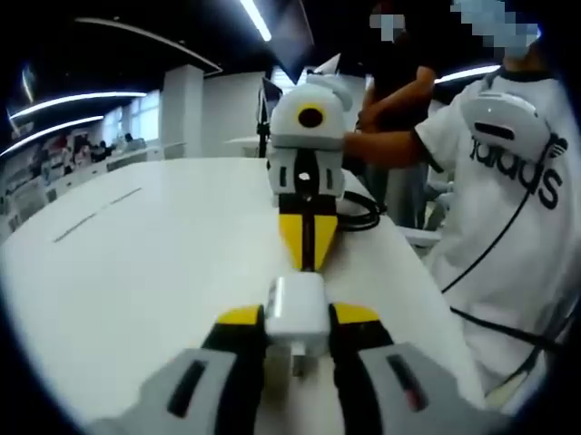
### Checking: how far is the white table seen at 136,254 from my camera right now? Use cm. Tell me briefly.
It's roughly 16cm from the lens.

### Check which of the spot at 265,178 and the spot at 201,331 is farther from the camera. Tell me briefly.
The spot at 265,178, it's more distant.

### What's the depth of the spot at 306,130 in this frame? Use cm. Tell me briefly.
17cm.

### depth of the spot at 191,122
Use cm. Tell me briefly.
Somewhere near 366cm.

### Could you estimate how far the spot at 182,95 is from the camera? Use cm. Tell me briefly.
About 314cm from the camera.

